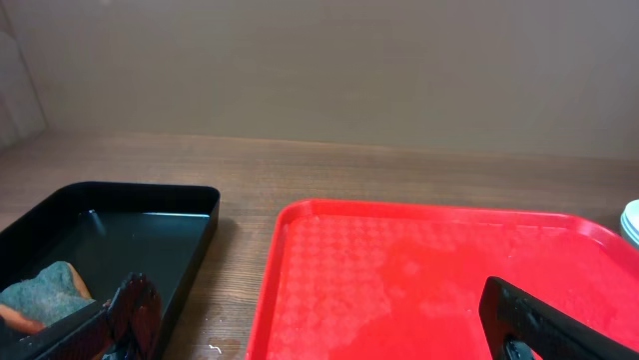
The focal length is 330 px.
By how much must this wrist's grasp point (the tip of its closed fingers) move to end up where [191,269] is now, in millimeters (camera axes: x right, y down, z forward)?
(-117, 47, 202)

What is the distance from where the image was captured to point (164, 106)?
596 mm

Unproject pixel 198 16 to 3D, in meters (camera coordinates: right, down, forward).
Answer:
(-0.196, -0.265, 0.517)

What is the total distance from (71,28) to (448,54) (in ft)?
2.061

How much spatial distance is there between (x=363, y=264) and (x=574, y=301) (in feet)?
0.674

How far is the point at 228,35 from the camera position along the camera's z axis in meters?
0.531

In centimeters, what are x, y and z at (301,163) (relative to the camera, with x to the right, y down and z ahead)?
(-3.1, -2.9, 53.9)

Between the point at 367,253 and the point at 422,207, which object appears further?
the point at 422,207

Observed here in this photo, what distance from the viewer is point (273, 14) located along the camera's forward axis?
51.3 centimetres

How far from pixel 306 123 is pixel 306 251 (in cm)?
31.0

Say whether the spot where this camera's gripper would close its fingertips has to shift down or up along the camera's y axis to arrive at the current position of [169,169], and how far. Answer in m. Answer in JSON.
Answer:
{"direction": "up", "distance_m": 0.052}

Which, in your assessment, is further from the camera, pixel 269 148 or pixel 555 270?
pixel 269 148

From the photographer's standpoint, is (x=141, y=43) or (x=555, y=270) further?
(x=141, y=43)

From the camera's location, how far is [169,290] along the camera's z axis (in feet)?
0.979

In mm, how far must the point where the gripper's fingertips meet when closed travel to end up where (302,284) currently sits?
229

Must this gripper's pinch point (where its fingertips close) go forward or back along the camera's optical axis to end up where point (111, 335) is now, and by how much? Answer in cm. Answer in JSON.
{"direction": "back", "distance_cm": 2.0}

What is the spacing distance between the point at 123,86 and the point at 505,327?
0.672 meters

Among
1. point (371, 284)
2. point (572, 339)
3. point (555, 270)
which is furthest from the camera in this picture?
point (555, 270)

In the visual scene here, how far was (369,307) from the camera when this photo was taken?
295 mm

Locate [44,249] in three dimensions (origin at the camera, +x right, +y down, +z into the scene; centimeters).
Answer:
(-28.8, 7.1, 33.5)

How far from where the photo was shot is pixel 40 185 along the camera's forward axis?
44.9cm

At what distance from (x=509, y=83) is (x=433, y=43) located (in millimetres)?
156

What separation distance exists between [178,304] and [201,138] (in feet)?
1.305

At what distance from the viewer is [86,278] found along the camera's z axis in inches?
12.05

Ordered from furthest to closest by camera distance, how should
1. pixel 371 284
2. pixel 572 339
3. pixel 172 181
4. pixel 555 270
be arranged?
pixel 172 181 → pixel 555 270 → pixel 371 284 → pixel 572 339

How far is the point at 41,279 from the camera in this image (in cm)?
26.2

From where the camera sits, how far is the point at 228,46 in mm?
540
